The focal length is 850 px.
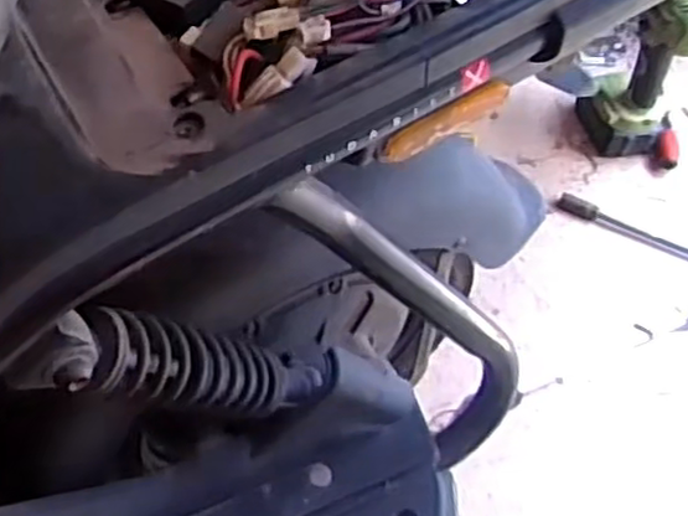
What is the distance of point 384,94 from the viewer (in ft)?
1.151

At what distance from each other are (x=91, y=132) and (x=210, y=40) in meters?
0.067

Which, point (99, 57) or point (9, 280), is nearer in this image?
point (9, 280)

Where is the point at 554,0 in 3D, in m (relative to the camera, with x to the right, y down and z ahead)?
(0.091, -0.112, 0.369)

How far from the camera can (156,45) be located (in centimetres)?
36.9

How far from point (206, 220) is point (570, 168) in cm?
87.6

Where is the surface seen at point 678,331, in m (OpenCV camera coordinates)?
(0.405, 0.088, 1.068)

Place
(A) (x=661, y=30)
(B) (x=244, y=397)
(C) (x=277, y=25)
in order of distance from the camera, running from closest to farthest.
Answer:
(C) (x=277, y=25) → (B) (x=244, y=397) → (A) (x=661, y=30)

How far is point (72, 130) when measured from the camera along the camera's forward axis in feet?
1.096

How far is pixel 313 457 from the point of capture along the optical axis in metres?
0.567

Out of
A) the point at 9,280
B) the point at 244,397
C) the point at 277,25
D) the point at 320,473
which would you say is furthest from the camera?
the point at 320,473

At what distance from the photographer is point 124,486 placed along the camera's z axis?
0.513m

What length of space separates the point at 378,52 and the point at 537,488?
0.661m

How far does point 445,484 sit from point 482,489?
375mm

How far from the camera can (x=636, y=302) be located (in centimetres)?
107.4

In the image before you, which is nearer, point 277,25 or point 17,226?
point 17,226

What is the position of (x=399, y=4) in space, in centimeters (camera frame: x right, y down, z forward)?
(2.4, -10.9, 36.3)

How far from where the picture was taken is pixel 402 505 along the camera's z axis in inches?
22.28

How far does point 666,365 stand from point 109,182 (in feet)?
2.807

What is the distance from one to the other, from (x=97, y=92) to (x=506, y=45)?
178mm

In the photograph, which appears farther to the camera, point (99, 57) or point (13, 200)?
point (99, 57)

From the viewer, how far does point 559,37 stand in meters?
0.387

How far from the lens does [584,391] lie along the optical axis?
3.281 ft
